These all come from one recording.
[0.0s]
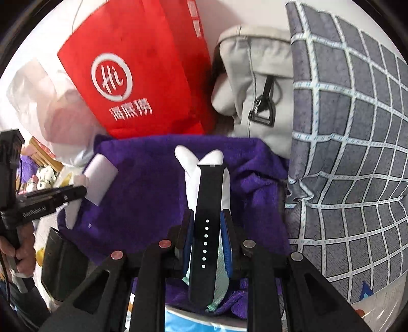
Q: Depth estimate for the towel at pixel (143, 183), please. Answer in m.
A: approximately 0.235 metres
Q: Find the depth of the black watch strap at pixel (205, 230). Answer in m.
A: approximately 0.112 metres
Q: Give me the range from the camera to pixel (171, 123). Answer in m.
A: approximately 0.225 metres
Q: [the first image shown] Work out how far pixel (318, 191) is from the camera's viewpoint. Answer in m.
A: approximately 0.136 metres
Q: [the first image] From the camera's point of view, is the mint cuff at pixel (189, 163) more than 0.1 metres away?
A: yes
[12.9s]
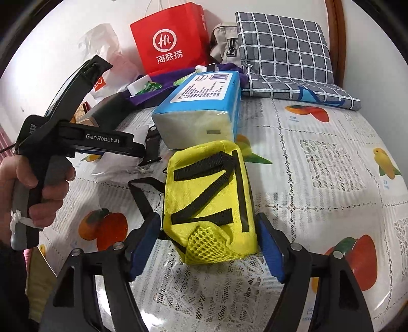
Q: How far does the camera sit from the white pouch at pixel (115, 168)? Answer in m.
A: approximately 0.198 metres
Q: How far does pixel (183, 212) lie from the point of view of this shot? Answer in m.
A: approximately 0.115 metres
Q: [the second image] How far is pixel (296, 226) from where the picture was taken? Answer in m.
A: approximately 0.108 metres
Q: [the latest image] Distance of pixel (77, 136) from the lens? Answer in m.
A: approximately 0.099 metres
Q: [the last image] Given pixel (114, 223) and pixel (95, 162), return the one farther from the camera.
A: pixel (95, 162)
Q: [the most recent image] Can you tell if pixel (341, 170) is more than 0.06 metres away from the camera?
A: yes
